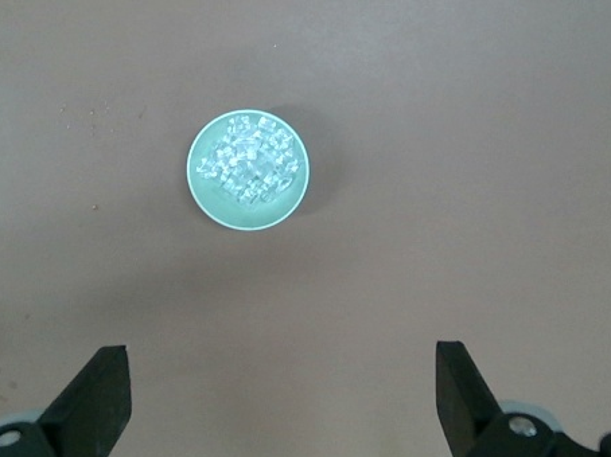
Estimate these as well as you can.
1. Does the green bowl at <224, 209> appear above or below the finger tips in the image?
above
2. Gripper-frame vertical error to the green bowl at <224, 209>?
down: 1.6 in
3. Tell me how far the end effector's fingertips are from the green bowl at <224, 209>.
about 17.3 in
